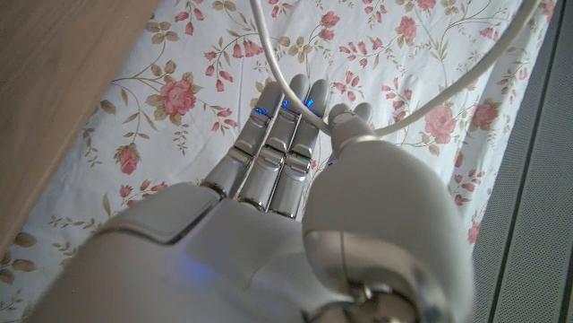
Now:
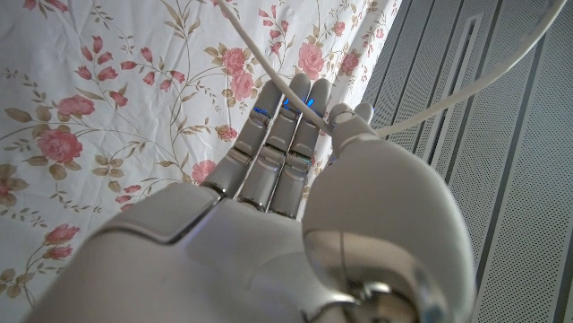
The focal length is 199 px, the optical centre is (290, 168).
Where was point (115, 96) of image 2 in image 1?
hidden
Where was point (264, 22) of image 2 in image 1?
[387, 96]
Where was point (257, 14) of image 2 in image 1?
[380, 90]
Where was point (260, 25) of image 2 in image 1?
[383, 99]
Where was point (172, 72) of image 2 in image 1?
hidden
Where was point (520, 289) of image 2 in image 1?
out of view
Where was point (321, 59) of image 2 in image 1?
[452, 119]
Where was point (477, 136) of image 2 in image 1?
out of view
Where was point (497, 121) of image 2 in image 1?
out of view
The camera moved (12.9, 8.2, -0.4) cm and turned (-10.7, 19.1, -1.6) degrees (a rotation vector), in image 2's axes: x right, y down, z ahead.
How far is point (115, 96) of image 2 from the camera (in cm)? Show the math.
In image 1: hidden, so can't triangulate
Estimated depth: about 35.0 cm
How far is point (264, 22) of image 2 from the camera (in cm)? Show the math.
In image 1: (387, 96)
Lens distortion: small, but non-square pixels can throw off triangulation
Estimated depth: about 46.0 cm
